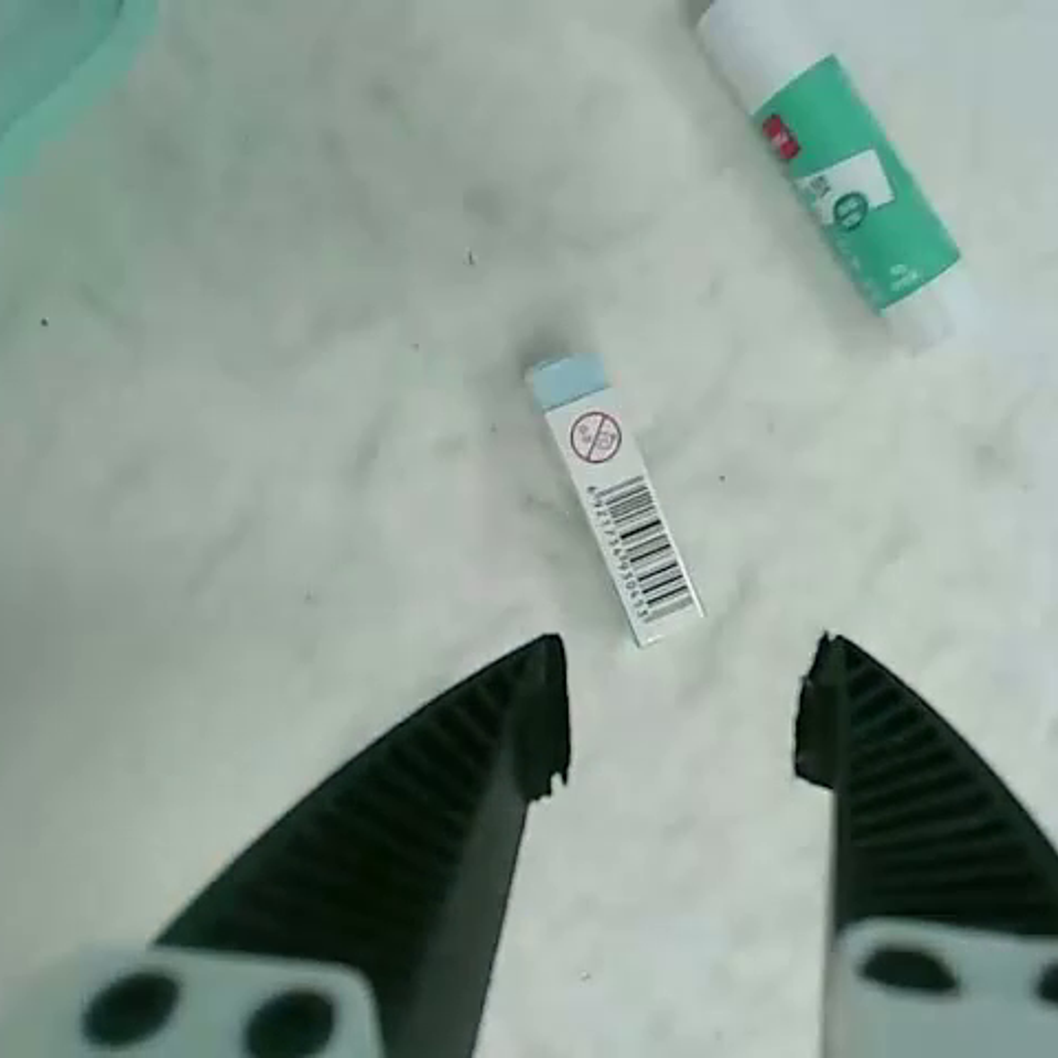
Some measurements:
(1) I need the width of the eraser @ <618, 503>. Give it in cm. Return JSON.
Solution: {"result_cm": 1.5}
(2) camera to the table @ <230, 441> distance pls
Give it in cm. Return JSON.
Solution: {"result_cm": 19.9}
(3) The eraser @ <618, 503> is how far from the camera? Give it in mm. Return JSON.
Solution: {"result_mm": 198}
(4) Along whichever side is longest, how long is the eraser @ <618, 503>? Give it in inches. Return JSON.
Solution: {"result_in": 2.3}
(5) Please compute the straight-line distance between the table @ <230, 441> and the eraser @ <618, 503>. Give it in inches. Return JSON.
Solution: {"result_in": 3.1}
